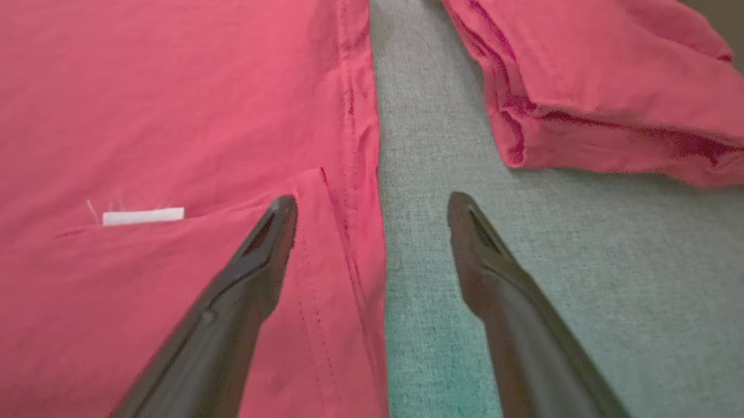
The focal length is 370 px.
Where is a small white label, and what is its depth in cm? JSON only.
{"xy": [171, 214], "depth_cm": 13.1}
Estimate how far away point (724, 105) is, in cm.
15.0
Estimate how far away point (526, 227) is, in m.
0.151
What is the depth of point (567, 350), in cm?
6.1
